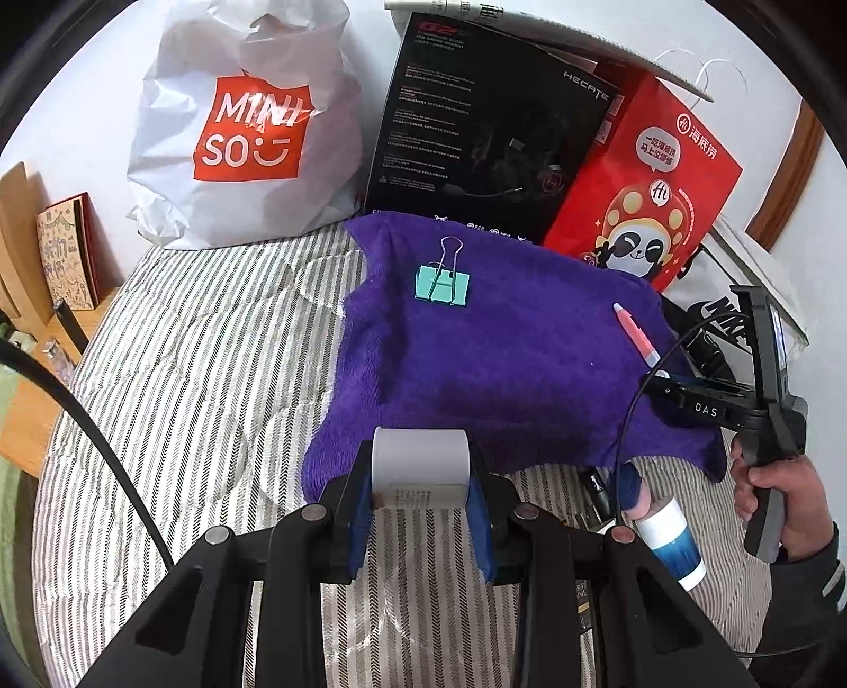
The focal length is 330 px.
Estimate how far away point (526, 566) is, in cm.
6.4
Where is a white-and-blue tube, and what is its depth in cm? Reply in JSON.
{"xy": [669, 545], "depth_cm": 14.7}
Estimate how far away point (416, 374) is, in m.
0.21
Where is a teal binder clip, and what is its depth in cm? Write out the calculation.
Location: (441, 283)
Edge pixels: (420, 265), (468, 273)
Size in pixels = √((468 − 420)² + (273 − 265)²) = 49 px
True size ≈ 3.9 cm
Distance = focal length × true size / size in pixels = 330 × 3.9 / 49 = 26.3 cm
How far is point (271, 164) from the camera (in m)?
0.18
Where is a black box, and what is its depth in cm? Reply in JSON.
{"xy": [486, 133], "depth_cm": 24.0}
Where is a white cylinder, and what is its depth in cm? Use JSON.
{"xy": [419, 469], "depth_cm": 9.9}
